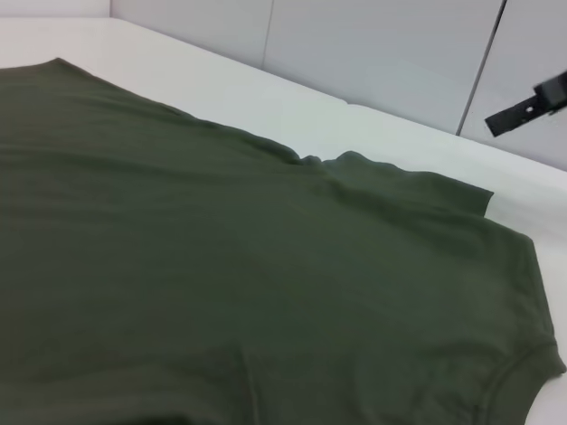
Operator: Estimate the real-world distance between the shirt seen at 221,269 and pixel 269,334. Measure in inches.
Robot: about 3.0 inches
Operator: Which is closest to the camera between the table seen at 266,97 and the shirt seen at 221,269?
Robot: the shirt
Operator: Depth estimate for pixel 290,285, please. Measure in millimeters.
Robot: about 397 millimeters
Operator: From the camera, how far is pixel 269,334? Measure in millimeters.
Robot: about 343 millimeters
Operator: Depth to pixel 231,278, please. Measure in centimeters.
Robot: about 39.0 centimeters
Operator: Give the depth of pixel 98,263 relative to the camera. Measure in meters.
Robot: about 0.376 meters
